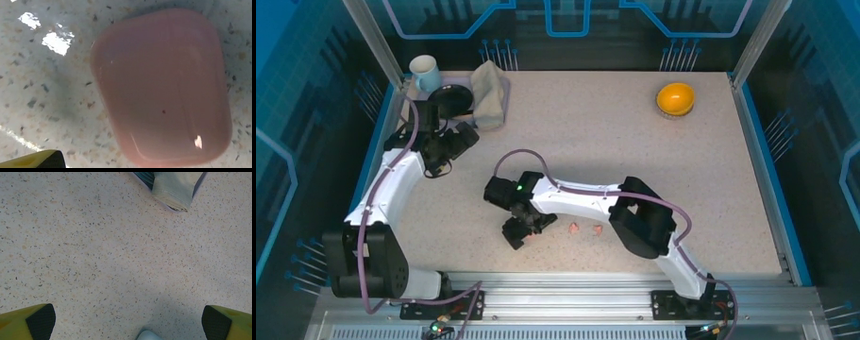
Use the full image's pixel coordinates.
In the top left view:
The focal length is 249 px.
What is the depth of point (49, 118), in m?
0.109
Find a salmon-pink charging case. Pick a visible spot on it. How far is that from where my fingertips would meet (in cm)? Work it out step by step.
Where the fingertips would meet: pixel (164, 161), depth: about 9.3 cm
Salmon-pink charging case: pixel (163, 86), depth: about 9.4 cm
Ahead = object depth - fingertip depth = 9.4 - 9.3 = 0.1 cm
Right of the fingertips: about 0.0 cm
Down from the fingertips: about -2.8 cm
Total distance = sqrt(ahead^2 + right^2 + down^2) = sqrt(0.1^2 + 0.0^2 + (-2.8)^2) = 2.8 cm
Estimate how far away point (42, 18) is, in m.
0.093
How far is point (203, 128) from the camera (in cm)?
10.1
